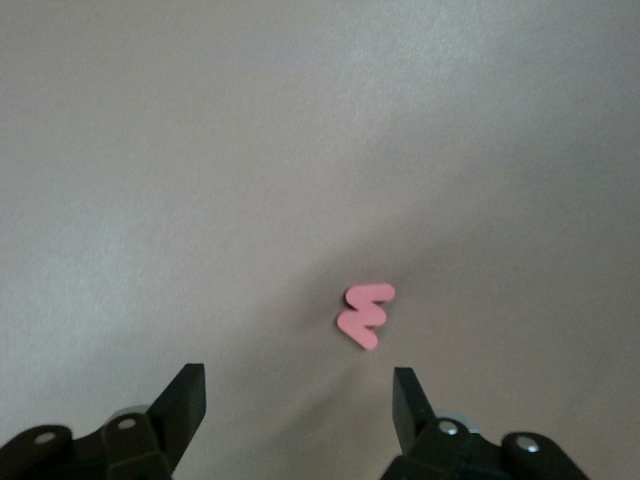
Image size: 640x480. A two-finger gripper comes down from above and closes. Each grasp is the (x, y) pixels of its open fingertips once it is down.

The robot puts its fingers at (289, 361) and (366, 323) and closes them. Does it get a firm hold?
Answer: No

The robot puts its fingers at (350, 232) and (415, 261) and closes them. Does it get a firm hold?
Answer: No

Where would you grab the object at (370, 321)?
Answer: [[322, 296], [401, 322]]

